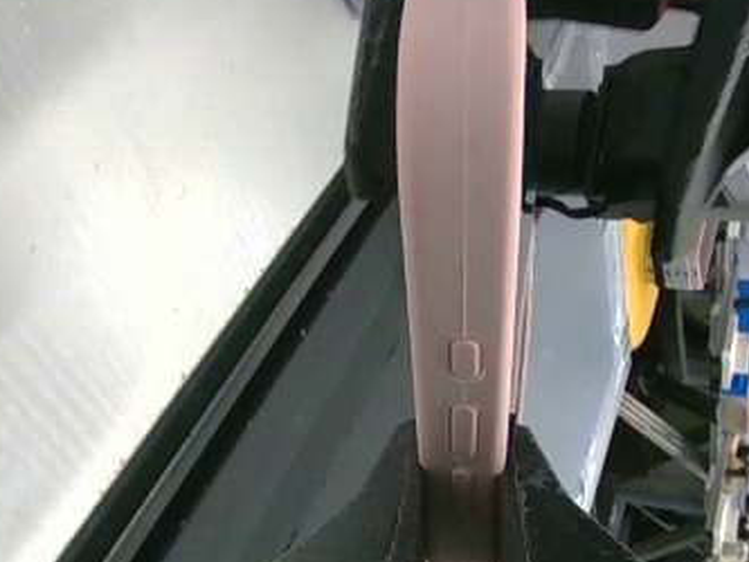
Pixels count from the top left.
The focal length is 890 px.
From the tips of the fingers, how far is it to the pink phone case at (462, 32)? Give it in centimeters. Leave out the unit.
7.9
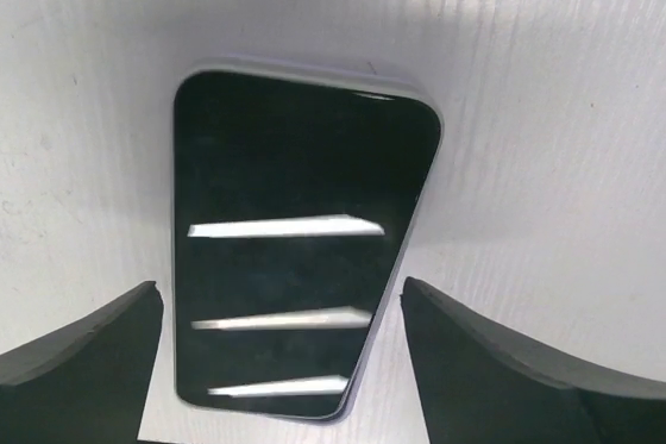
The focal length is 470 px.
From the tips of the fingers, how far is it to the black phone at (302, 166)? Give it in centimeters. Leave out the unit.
4.1
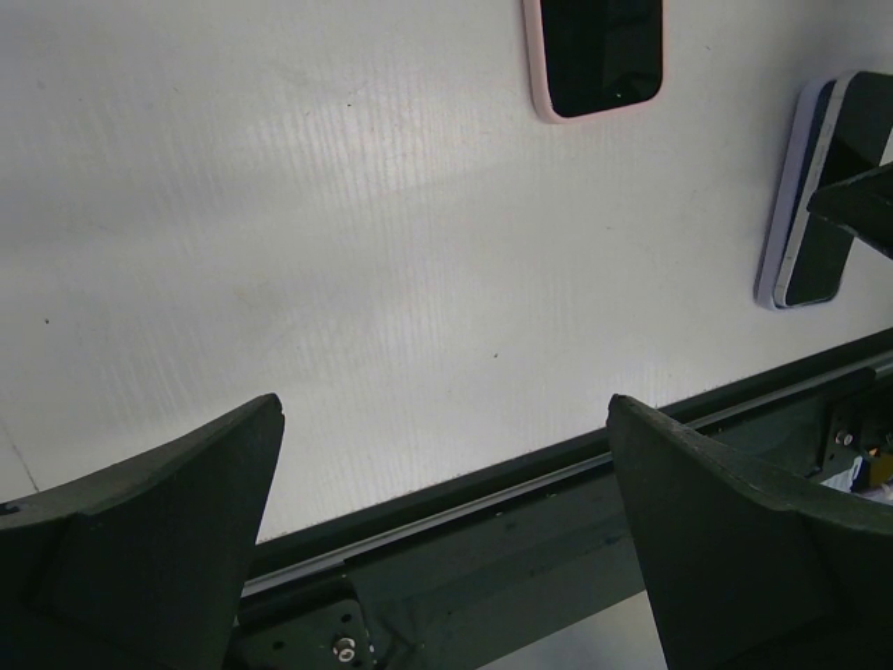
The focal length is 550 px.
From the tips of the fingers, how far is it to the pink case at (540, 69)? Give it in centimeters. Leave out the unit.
18.4
